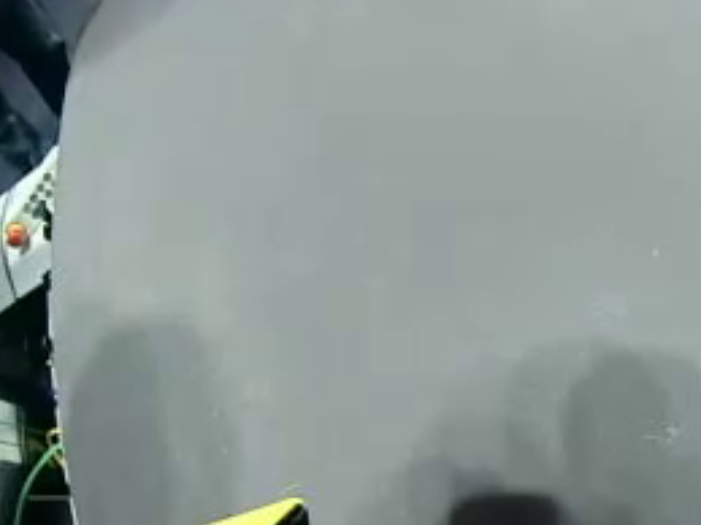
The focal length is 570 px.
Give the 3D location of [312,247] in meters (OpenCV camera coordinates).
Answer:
(-0.020, -0.008, 0.305)

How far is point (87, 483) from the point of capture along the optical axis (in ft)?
0.995

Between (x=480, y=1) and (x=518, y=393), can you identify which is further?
(x=480, y=1)

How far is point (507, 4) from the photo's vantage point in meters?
0.332

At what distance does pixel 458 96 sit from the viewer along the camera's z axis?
1.028 feet

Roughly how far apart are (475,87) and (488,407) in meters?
0.179

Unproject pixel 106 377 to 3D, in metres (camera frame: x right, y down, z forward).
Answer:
(-0.152, 0.065, 0.324)

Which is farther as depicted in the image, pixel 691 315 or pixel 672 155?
pixel 672 155

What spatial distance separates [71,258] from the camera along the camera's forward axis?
1.231ft

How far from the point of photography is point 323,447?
0.857 feet

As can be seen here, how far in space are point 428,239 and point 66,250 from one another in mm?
266

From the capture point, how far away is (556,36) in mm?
310

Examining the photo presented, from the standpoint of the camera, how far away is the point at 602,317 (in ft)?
0.783

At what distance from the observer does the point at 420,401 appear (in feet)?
0.832

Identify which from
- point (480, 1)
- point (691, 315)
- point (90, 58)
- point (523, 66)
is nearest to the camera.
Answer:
point (691, 315)

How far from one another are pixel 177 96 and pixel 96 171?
8.2 cm

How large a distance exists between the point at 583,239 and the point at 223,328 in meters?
0.192

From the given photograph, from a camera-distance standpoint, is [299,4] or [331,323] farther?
[299,4]

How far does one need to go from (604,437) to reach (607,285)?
7.1 cm

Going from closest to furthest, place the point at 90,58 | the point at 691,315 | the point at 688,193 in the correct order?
the point at 691,315, the point at 688,193, the point at 90,58

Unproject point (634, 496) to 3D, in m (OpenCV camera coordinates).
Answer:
(0.115, 0.099, 0.204)

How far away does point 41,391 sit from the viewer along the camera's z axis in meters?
0.651

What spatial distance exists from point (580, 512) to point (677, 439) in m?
0.053
